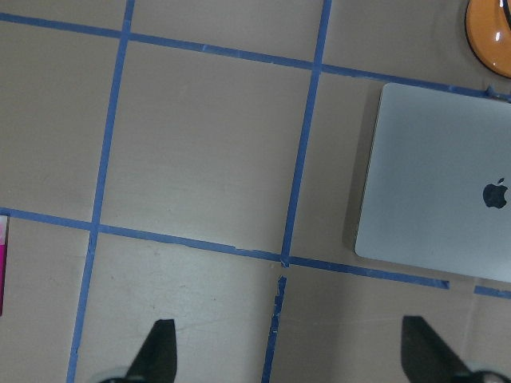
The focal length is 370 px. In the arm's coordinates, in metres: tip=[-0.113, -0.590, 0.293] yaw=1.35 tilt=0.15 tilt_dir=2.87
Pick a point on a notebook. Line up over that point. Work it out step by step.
Notebook: pixel (431, 175)
Spot straight below the gripper: (268, 248)
Gap right in the picture ≈ 0.199 m
Gap up in the picture ≈ 0.086 m
Picture right, in the arm's axes = (cos(yaw), sin(yaw)) = (cos(1.35), sin(1.35)) = (0.219, 0.976)
Picture up, in the arm's axes = (-sin(yaw), cos(yaw)) = (-0.976, 0.219)
Move = gap right · picture right + gap up · picture up = 0.199 · (0.219, 0.976) + 0.086 · (-0.976, 0.219) = (-0.040, 0.213) m
Target = tip + move = (-0.113, -0.590) + (-0.040, 0.213) = (-0.153, -0.377) m
Length of the move = √((-0.040)² + 0.213²) = 0.217 m
Already lined up (within 0.02 m)? 0.217 ≥ 0.02, so no
